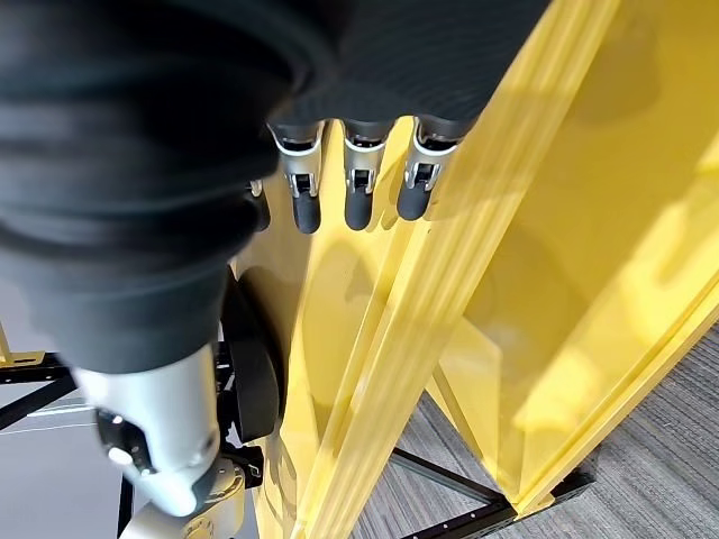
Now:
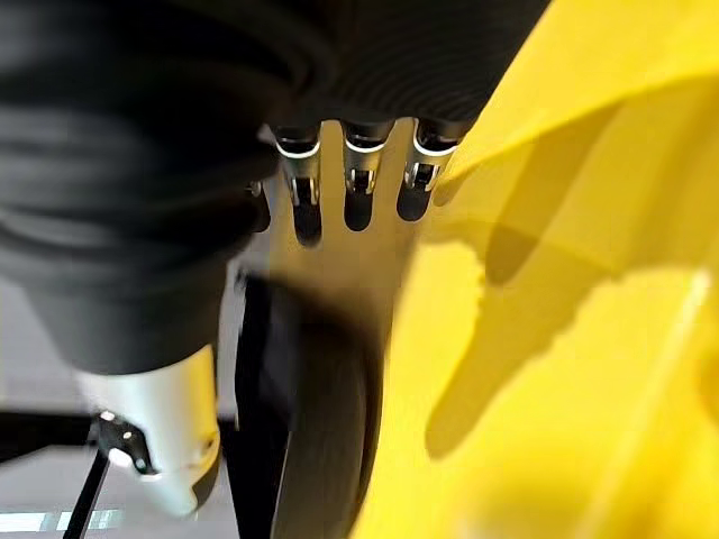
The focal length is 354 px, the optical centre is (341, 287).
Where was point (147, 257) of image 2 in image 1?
on the gripper
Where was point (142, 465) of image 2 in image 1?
on the gripper
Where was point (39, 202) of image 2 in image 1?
on the gripper
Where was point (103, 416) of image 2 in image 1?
on the gripper
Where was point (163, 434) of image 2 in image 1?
on the gripper
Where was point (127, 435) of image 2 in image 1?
on the gripper
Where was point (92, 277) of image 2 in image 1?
on the gripper
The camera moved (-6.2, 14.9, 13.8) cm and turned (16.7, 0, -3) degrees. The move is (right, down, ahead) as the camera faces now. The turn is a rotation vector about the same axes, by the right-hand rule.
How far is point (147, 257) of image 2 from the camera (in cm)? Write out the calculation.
Match in image 1: it moves with the camera, so can't triangulate
Estimated depth ≈ 5.5 cm
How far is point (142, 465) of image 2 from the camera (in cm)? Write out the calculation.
Match in image 1: it moves with the camera, so can't triangulate
Estimated depth ≈ 8.6 cm
